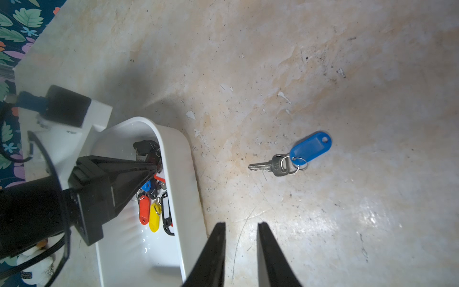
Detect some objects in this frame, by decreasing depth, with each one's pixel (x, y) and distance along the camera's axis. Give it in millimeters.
yellow key tag: [155, 209]; 266 mm
white plastic bin: [129, 254]; 261 mm
black key tag: [166, 214]; 258 mm
key with blue tag: [316, 144]; 181 mm

